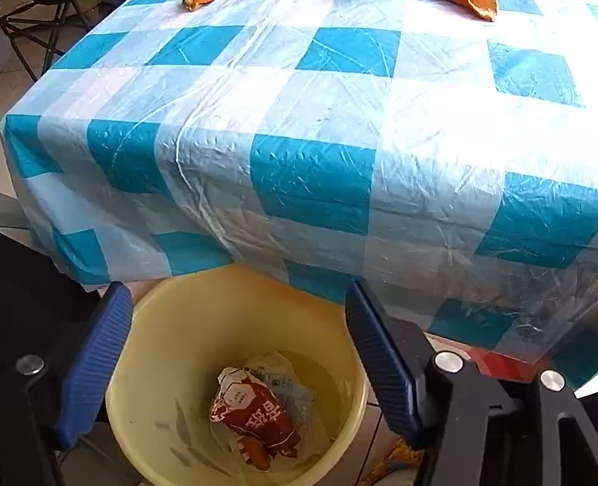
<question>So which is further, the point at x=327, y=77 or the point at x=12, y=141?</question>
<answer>point at x=12, y=141</answer>
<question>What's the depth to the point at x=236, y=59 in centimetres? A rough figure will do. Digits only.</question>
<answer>21</answer>
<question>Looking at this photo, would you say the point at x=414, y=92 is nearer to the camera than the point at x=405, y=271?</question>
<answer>yes</answer>
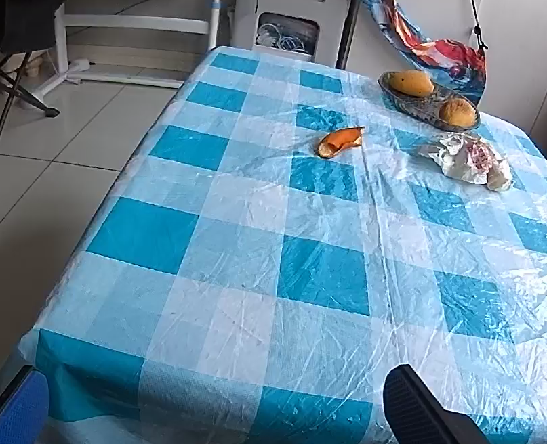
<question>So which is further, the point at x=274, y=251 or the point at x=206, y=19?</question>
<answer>point at x=206, y=19</answer>
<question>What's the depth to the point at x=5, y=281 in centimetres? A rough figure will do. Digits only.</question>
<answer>69</answer>
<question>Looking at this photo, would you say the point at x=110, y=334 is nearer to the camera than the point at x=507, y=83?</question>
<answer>yes</answer>
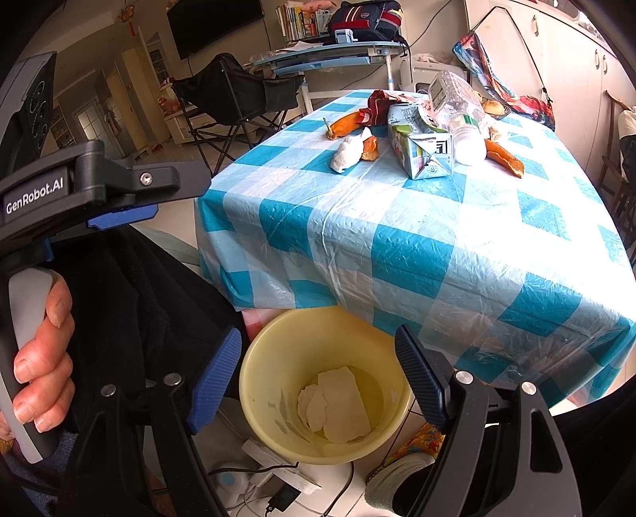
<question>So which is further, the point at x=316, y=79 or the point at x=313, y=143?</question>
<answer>point at x=316, y=79</answer>
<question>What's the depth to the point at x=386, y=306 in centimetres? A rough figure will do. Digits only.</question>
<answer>22</answer>
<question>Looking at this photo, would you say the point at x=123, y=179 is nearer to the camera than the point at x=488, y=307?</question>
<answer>yes</answer>
